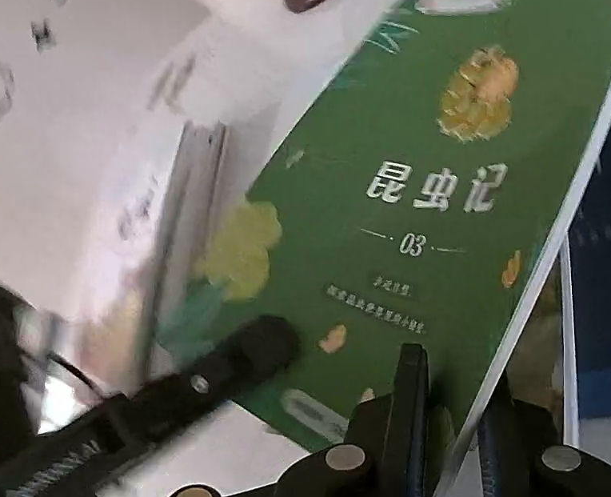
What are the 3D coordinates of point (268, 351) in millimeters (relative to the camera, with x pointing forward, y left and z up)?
(160, 13, -33)

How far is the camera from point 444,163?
0.510 ft

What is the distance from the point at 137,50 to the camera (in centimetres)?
170.6

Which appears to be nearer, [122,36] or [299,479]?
[299,479]

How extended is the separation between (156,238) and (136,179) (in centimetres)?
10.4

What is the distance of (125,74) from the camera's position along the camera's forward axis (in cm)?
168.2

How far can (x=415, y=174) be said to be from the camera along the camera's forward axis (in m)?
0.16

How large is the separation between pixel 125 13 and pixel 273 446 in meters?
1.87

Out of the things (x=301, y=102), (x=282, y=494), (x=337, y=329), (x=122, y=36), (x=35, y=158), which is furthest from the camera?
(x=122, y=36)

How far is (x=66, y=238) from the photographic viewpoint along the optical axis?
155.8cm

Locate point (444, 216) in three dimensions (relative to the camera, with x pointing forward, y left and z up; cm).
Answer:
(14.6, -4.2, 1.0)

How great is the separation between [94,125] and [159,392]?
1707mm

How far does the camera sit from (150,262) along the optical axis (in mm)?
341

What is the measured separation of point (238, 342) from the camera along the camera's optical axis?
16.3 cm

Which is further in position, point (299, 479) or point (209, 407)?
point (209, 407)

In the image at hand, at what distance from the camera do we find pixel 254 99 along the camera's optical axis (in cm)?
40.8

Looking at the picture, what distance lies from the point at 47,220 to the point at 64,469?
1.64m

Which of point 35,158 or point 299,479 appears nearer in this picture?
point 299,479

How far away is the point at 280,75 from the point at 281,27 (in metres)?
0.08

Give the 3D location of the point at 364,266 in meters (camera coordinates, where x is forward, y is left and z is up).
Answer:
(0.156, -0.019, -0.006)

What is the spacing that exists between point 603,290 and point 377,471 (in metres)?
0.10

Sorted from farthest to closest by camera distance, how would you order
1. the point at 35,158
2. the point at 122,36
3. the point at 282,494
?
the point at 122,36, the point at 35,158, the point at 282,494

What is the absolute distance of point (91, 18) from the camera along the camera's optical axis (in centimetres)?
157.8
